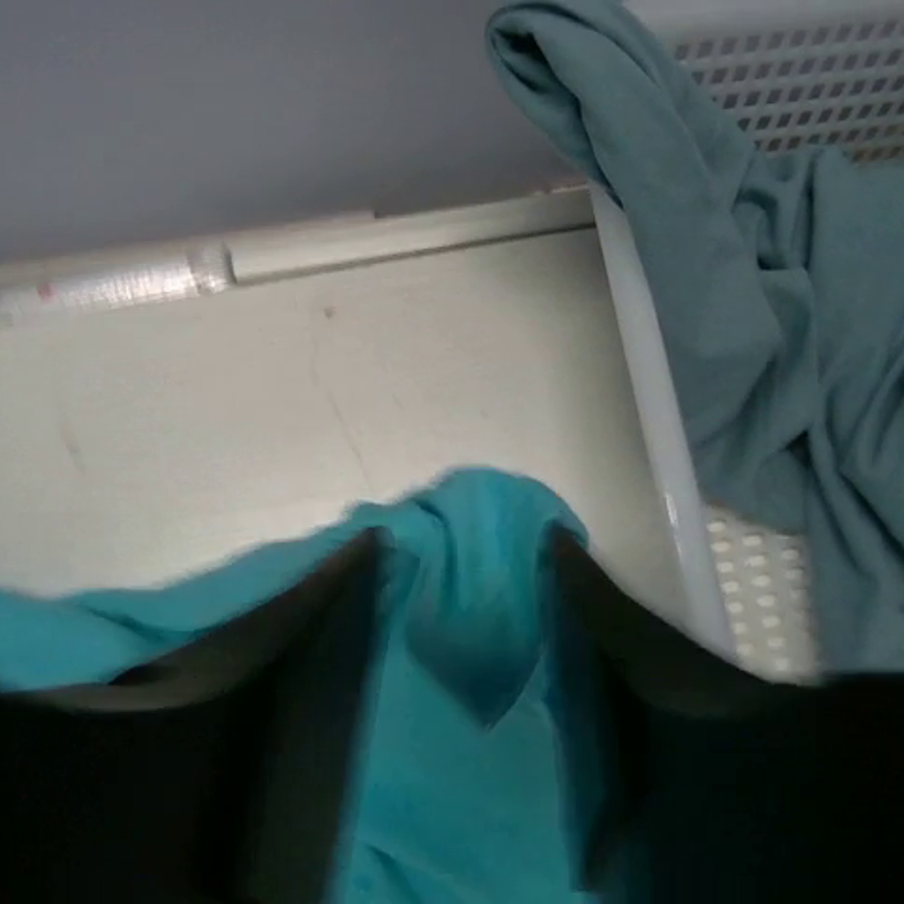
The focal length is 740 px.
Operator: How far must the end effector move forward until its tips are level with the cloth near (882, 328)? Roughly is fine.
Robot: 6 inches.
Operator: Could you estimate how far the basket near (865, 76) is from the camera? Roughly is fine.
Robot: 13 inches.
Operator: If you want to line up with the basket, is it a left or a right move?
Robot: Right.
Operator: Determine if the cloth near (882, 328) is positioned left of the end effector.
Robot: Nope.
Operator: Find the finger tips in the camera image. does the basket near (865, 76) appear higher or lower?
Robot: Higher.
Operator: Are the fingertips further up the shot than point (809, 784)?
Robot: Yep.
